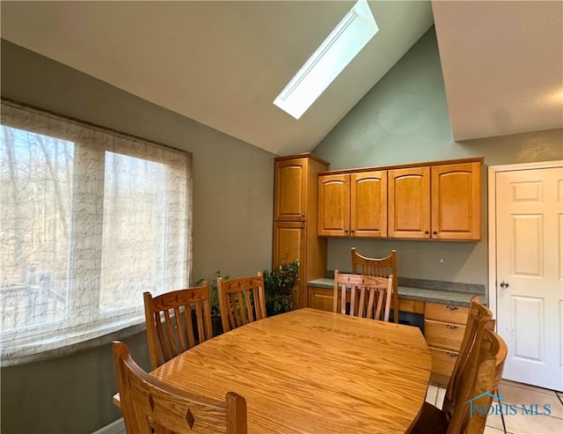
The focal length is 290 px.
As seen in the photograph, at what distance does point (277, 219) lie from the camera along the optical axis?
139 inches

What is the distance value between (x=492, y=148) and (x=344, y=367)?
2892 millimetres

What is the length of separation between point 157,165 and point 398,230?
241 centimetres

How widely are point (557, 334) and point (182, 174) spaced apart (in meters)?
3.64

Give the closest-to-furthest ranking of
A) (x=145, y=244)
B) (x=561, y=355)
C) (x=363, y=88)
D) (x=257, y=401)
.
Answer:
(x=257, y=401) → (x=145, y=244) → (x=561, y=355) → (x=363, y=88)

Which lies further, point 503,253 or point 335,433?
point 503,253

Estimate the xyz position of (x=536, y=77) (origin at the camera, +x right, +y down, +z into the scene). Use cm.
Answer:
(171, -94, 194)

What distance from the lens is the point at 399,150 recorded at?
3.39 meters

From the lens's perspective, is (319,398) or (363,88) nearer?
(319,398)

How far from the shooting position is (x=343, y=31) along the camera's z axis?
2914 millimetres

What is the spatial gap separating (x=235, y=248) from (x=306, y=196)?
1028 millimetres

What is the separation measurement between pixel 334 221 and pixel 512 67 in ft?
6.75

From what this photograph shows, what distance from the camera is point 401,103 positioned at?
3422 mm

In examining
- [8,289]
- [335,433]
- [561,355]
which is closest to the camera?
[335,433]

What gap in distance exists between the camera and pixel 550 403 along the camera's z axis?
7.90 ft

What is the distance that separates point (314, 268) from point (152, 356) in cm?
235

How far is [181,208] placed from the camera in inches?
92.3

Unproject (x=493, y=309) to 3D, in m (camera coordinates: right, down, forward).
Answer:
(2.13, 0.93, 2.89)

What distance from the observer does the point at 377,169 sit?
3193mm

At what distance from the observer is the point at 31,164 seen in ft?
5.03

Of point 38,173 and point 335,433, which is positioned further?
point 38,173

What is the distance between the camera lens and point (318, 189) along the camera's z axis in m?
3.55

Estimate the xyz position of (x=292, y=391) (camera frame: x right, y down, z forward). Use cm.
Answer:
(4, 62, 103)
